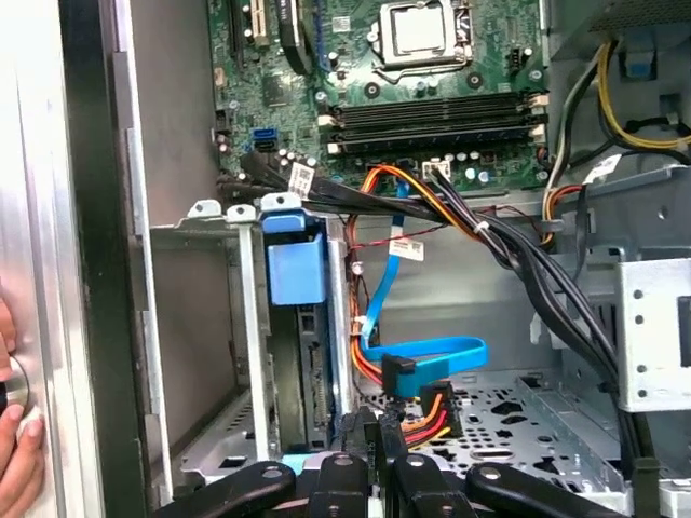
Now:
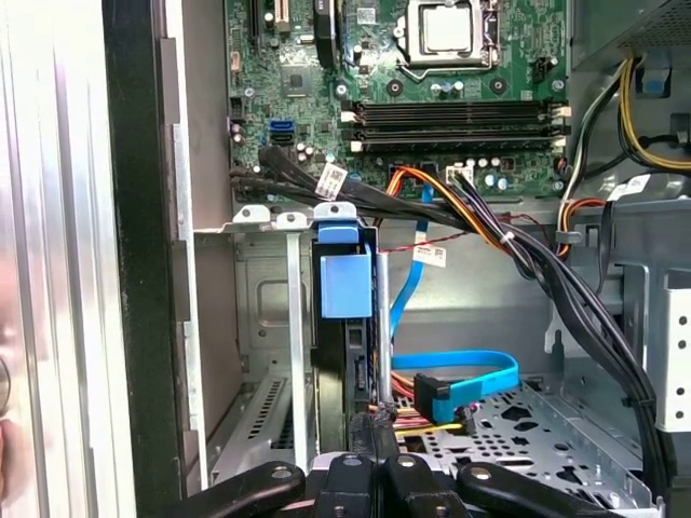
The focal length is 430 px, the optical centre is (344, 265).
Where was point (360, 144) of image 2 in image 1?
[336, 145]
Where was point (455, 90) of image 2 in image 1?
[431, 87]
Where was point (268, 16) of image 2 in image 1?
[247, 32]
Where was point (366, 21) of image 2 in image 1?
[341, 28]
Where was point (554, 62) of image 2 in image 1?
[528, 52]
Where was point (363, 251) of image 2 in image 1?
[312, 240]
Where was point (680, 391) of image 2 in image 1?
[641, 368]
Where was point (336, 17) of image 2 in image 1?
[301, 26]
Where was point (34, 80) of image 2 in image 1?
[45, 109]
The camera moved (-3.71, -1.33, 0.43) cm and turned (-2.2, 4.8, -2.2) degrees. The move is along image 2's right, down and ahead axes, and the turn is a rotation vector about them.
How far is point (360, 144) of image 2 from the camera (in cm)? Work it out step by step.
Match in image 1: (336, 145)
Lens distortion: small
Without the rotation = (336, 145) rotated by (2.2, -4.8, 2.2) degrees = (305, 125)
Parallax in x = 305 - 360 = -55 px
Pixels from centre = 305 - 344 = -39 px
Depth = (focal length * move right - pixels from centre * move ahead) / parallax = (430 * (-3.71) - (-39) * 0.43) / (-55) = (-1595.3 - (-16.77)) / (-55) = -1578.53 / (-55) = 28.7 cm
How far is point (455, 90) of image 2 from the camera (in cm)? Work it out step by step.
Match in image 1: (431, 87)
Lens distortion: small
Without the rotation = (431, 87) rotated by (2.2, -4.8, 2.2) degrees = (402, 73)
Parallax in x = 402 - 455 = -53 px
Pixels from centre = 402 - 344 = 58 px
Depth = (focal length * move right - pixels from centre * move ahead) / parallax = (430 * (-3.71) - 58 * 0.43) / (-53) = (-1595.3 - 24.94) / (-53) = -1620.24 / (-53) = 30.6 cm
